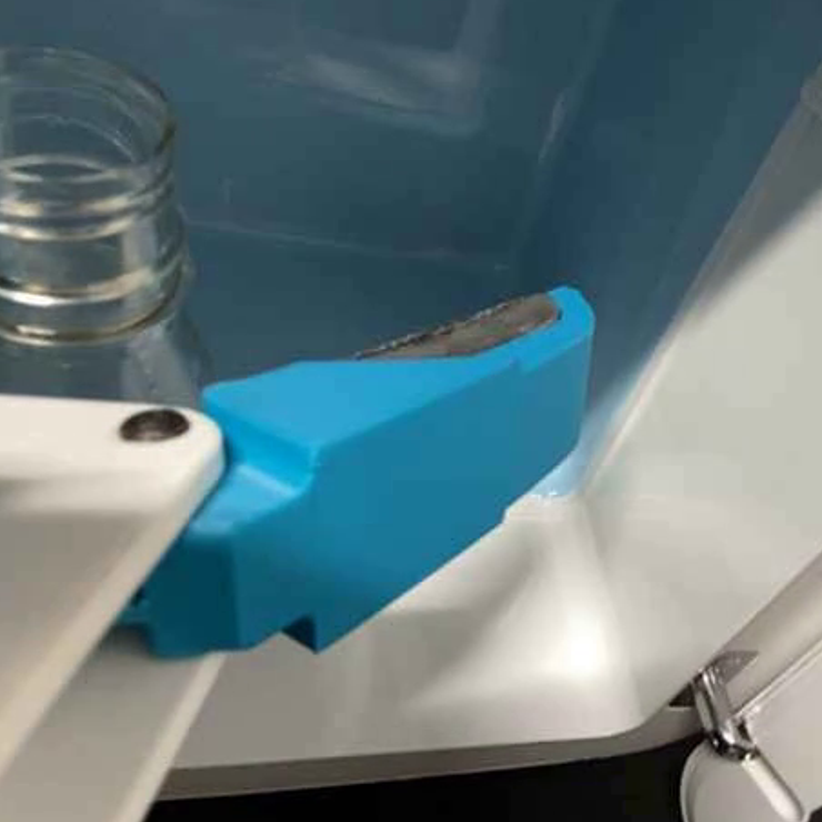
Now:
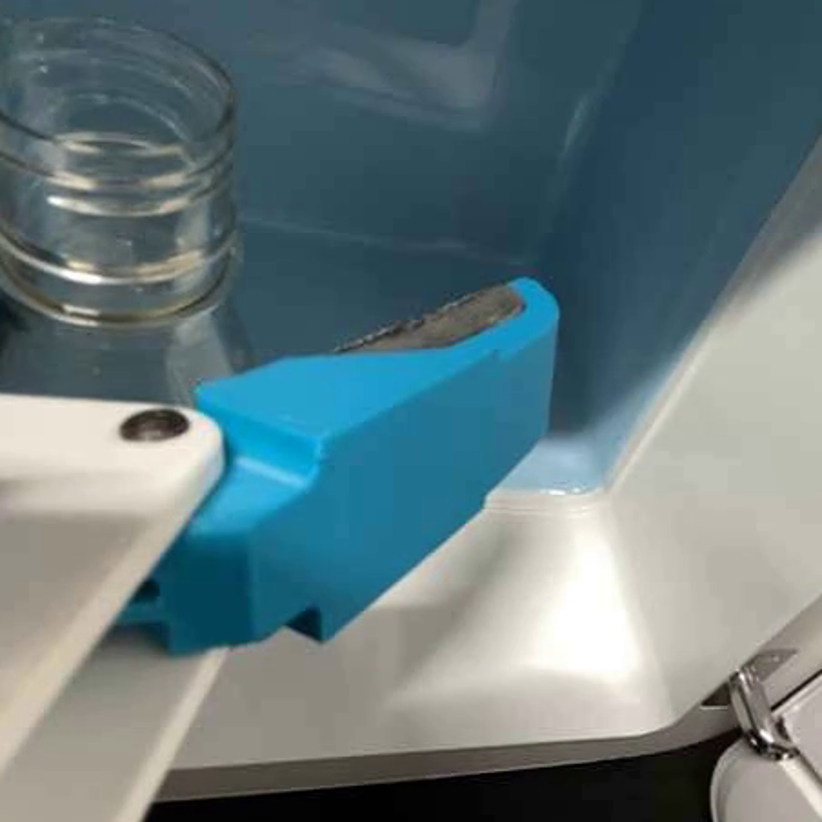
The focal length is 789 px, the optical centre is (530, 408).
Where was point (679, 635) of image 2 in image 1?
[648, 637]
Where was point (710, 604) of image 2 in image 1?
[676, 606]
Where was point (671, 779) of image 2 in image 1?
[643, 779]
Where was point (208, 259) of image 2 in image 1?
[157, 275]
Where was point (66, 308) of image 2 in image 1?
[21, 329]
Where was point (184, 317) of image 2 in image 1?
[137, 332]
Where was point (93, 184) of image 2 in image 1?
[35, 211]
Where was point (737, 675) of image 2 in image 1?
[701, 676]
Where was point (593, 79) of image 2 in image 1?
[570, 87]
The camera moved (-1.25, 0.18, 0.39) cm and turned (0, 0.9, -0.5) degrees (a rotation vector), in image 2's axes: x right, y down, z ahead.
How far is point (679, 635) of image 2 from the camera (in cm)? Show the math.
Same point in image 1: (648, 637)
Lens distortion: small
With the camera's turn undone = (648, 637) rotated by (0, -0.9, 0.5) degrees = (633, 637)
Shift in x = 633 − 679 = -46 px
Pixels from centre = 633 − 530 = 103 px
Depth = (focal length × move right − pixels from centre × move ahead) ÷ shift = (789 × (-1.25) − 103 × 0.39) ÷ (-46) = (-986.25 − 40.17) ÷ (-46) = -1026.42 ÷ (-46) = 22.3 cm
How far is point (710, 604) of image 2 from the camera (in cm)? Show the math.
Same point in image 1: (676, 606)
Lens distortion: small
With the camera's turn undone = (676, 606) rotated by (0, -0.9, 0.5) degrees = (661, 607)
Shift in x = 661 − 710 = -49 px
Pixels from centre = 661 − 530 = 131 px
Depth = (focal length × move right − pixels from centre × move ahead) ÷ shift = (789 × (-1.25) − 131 × 0.39) ÷ (-49) = (-986.25 − 51.09) ÷ (-49) = -1037.34 ÷ (-49) = 21.2 cm
